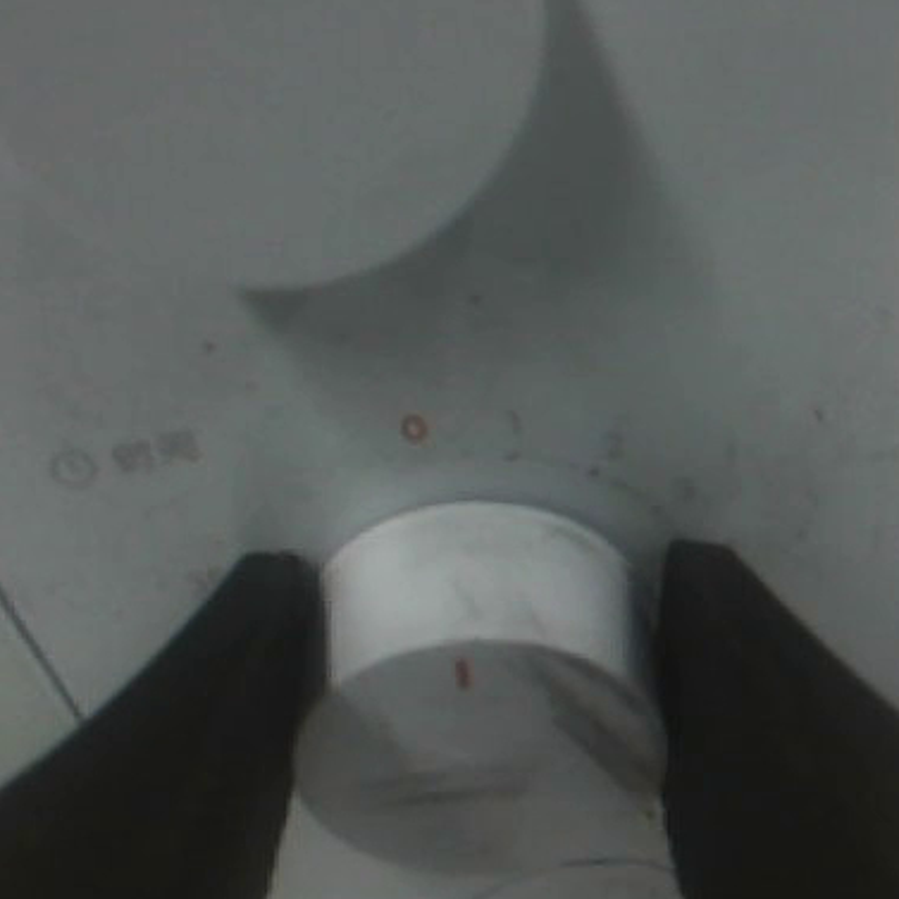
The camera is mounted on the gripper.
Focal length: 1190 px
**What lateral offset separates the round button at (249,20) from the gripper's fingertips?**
Left 1.4 centimeters

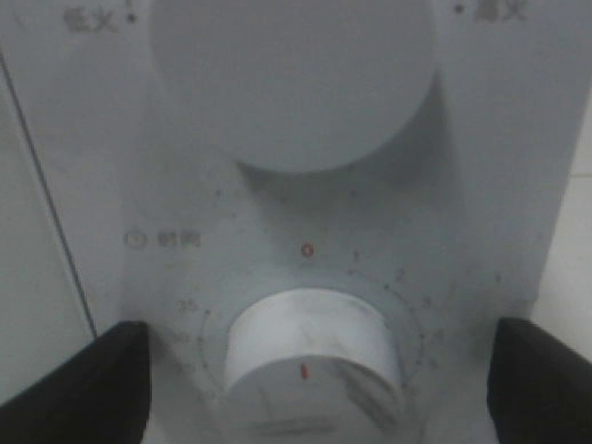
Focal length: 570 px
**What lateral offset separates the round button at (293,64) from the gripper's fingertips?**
Left 0.4 centimeters

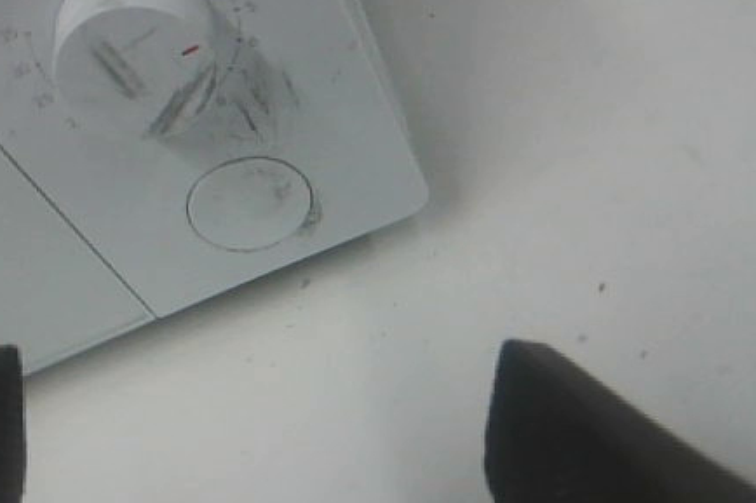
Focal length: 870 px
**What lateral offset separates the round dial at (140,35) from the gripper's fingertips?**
Left 2.2 centimeters

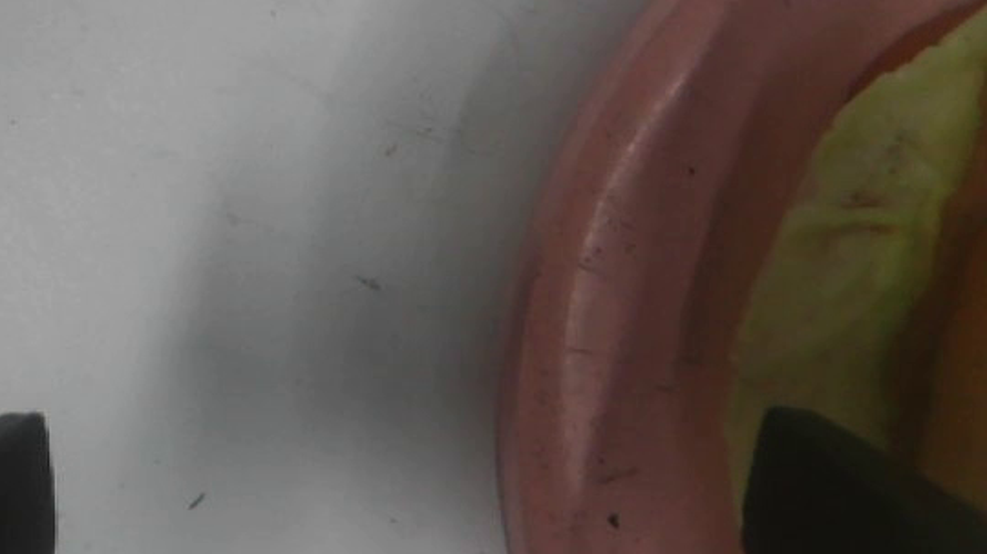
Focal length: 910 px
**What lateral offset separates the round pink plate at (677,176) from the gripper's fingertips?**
Right 5.3 centimeters

